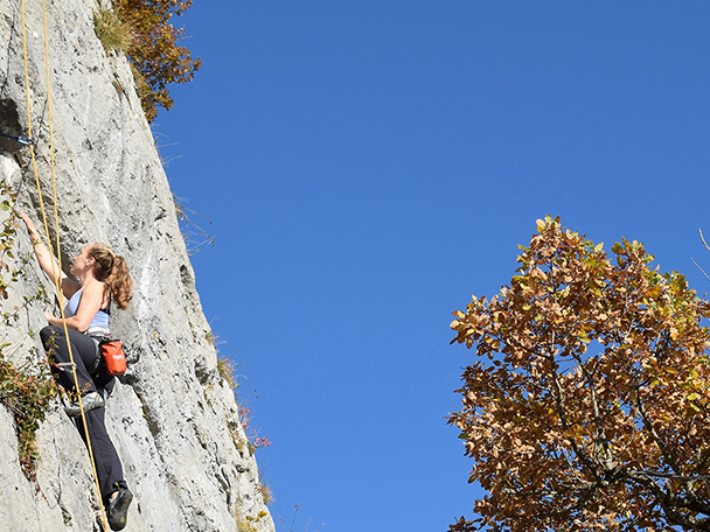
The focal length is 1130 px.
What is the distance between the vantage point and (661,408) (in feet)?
29.5

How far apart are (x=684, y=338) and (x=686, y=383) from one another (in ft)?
1.68

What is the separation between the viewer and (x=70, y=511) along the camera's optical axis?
959 cm

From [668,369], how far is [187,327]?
8198 mm

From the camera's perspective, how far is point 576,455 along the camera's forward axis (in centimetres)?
934

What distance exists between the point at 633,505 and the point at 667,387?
105 cm

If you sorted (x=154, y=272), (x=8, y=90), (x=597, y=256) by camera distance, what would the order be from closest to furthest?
1. (x=597, y=256)
2. (x=8, y=90)
3. (x=154, y=272)

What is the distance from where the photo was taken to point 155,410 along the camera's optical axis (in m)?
13.6

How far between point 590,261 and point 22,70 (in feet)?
21.8

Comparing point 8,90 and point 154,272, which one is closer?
point 8,90

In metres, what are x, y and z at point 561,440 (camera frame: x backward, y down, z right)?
(-9.32, 1.44, 1.71)

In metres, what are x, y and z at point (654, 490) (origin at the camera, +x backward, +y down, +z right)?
(-8.82, 1.77, 2.36)

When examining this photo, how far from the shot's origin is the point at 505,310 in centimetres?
964

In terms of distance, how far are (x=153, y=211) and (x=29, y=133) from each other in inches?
136

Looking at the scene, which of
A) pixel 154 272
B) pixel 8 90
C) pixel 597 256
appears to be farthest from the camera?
pixel 154 272

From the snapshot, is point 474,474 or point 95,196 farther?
point 95,196

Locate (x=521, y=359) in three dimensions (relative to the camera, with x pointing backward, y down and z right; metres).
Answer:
(-9.51, 0.79, 1.41)

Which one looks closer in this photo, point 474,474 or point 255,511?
point 474,474

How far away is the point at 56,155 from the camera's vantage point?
1273 cm

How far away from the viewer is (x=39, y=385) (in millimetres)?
9545

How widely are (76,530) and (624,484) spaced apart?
4566 mm

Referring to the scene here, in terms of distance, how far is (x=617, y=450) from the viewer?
30.0 feet

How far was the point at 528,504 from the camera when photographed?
9.44 metres
